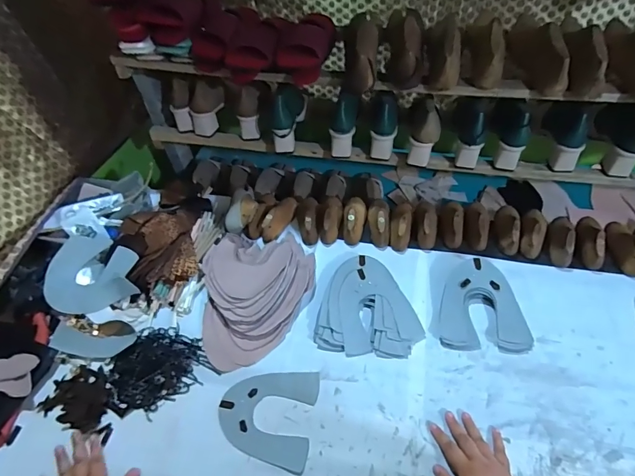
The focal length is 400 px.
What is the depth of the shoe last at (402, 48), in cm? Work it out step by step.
Opposite edges: (406, 8), (406, 89)
True size ≈ 16.2 cm
Apparent size = 89 - 8 = 81 px
Depth = focal length × true size / apparent size = 400 × 16.2 / 81 = 80.0 cm
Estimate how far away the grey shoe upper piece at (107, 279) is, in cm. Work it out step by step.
Opposite edges: (43, 290), (139, 290)
True size ≈ 20.0 cm
Apparent size = 139 - 43 = 96 px
Depth = focal length × true size / apparent size = 400 × 20.0 / 96 = 83.3 cm
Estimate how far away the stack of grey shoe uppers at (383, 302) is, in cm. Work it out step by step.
Opposite edges: (313, 331), (424, 331)
True size ≈ 21.8 cm
Apparent size = 424 - 313 = 111 px
Depth = focal length × true size / apparent size = 400 × 21.8 / 111 = 78.6 cm
